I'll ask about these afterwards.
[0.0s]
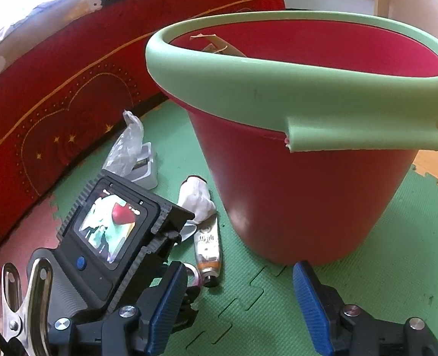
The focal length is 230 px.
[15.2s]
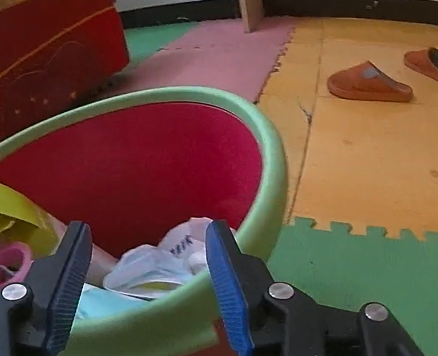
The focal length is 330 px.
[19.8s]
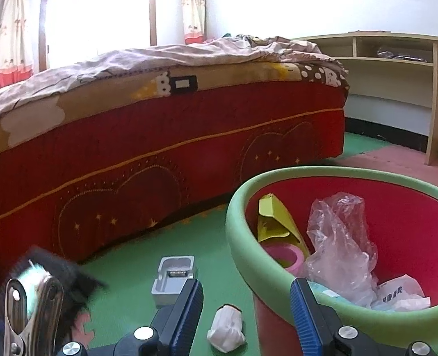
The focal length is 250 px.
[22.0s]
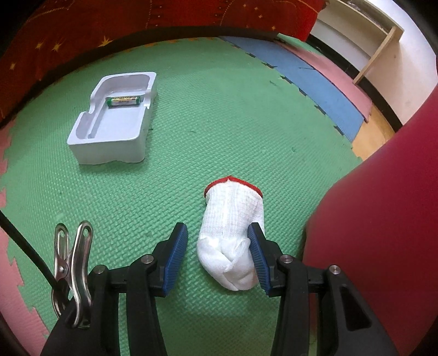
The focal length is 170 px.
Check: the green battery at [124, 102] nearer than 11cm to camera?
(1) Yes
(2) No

(2) No

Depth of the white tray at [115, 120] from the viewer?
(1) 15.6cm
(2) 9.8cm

(1) 15.6cm

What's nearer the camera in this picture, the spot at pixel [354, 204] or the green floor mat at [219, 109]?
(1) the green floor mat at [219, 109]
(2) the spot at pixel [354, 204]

(2) the spot at pixel [354, 204]

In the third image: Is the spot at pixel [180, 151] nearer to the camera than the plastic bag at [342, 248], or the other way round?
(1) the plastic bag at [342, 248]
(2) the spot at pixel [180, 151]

(1) the plastic bag at [342, 248]

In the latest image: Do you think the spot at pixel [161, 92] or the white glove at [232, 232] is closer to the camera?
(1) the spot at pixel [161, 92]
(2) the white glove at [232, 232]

(2) the white glove at [232, 232]

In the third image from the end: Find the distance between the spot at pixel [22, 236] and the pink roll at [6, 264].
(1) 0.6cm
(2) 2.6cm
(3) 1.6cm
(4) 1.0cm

(2) 2.6cm

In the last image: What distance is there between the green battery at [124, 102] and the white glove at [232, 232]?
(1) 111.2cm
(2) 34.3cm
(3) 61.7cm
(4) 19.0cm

(4) 19.0cm

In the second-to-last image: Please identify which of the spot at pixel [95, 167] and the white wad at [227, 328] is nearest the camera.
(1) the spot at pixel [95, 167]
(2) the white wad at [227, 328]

(2) the white wad at [227, 328]

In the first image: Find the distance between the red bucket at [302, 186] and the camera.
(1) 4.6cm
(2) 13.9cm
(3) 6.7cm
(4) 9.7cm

(2) 13.9cm

